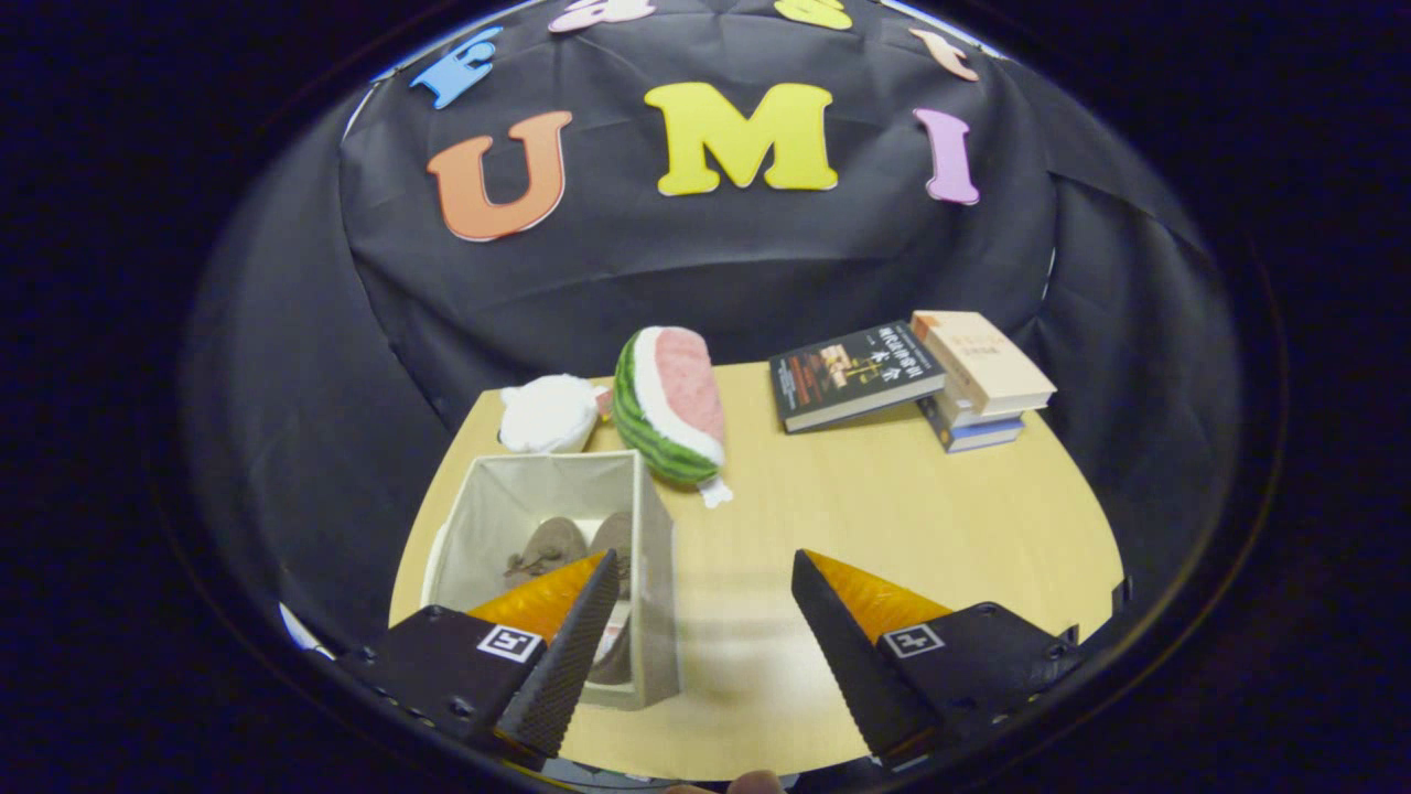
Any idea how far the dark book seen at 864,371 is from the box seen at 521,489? ~20.6 in
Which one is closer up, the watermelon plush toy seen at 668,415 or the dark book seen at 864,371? the watermelon plush toy
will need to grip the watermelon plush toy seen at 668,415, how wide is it ~5.7 in
